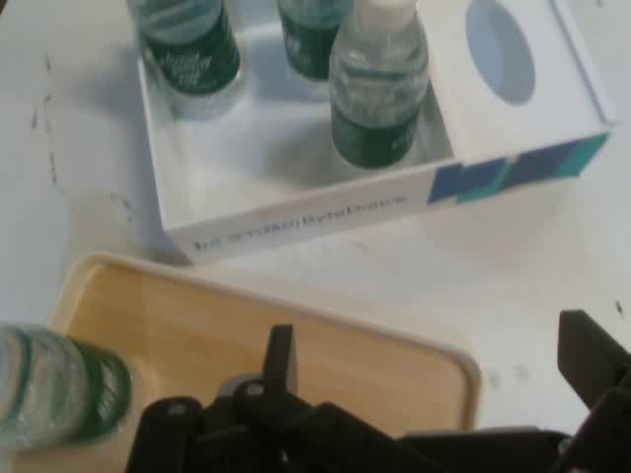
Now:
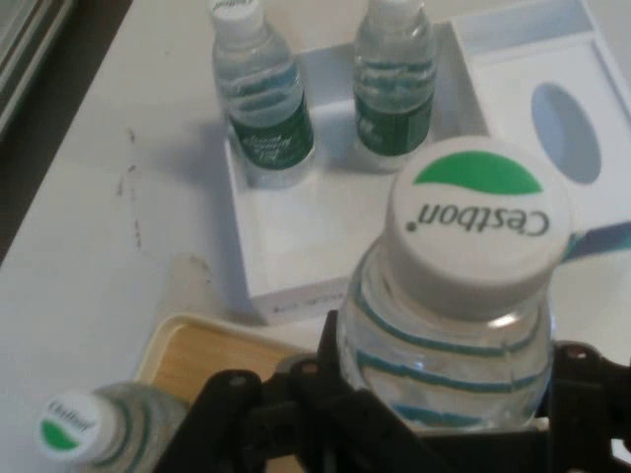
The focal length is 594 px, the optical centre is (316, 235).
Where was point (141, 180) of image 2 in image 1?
[56, 112]
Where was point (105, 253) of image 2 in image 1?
[17, 191]
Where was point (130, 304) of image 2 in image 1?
[45, 245]
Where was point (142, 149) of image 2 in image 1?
[57, 78]
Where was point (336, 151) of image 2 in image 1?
[268, 79]
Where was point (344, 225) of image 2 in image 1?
[275, 157]
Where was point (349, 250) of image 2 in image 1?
[280, 184]
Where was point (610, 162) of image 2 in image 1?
[548, 80]
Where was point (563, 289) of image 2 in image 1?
[500, 219]
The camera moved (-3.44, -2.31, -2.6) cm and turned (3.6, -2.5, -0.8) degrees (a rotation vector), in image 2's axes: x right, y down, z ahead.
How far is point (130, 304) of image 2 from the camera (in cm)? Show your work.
Match in image 1: (45, 245)
Lens distortion: small
Without the rotation = (45, 245) rotated by (-3.6, 2.5, 0.8) degrees = (75, 278)
Disparity in x = 75 − 130 = -55 px
Pixels from centre = 75 − 316 = -241 px
Depth = (focal length × move right − pixels from centre × move ahead) ÷ disparity = (594 × (-3.44) − (-241) × (-2.6)) ÷ (-55) = (-2043.36 − 626.6) ÷ (-55) = -2669.96 ÷ (-55) = 48.5 cm
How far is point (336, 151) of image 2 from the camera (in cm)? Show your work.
Match in image 1: (268, 79)
Lens distortion: small
Without the rotation = (268, 79) rotated by (-3.6, 2.5, 0.8) degrees = (296, 118)
Disparity in x = 296 − 336 = -40 px
Pixels from centre = 296 − 316 = -20 px
Depth = (focal length × move right − pixels from centre × move ahead) ÷ disparity = (594 × (-3.44) − (-20) × (-2.6)) ÷ (-40) = (-2043.36 − 52) ÷ (-40) = -2095.36 ÷ (-40) = 52.4 cm
